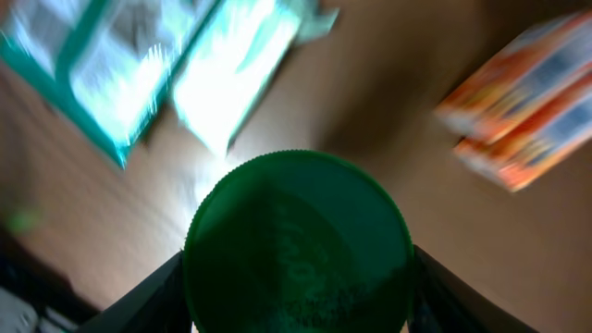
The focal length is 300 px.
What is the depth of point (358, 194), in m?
0.08
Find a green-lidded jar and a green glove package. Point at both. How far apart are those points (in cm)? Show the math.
Green-lidded jar: pixel (299, 257), depth ≈ 8.1 cm
Green glove package: pixel (93, 50), depth ≈ 21.0 cm
Offset across the image ≈ 17.8 cm
Depth offset = 21.0 - 8.1 = 12.9 cm
Straight-line distance = √(offset across the image² + depth offset²) = √(17.8² + 12.9²) = 22.0 cm
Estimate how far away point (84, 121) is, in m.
0.23
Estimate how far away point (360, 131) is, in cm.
22.5
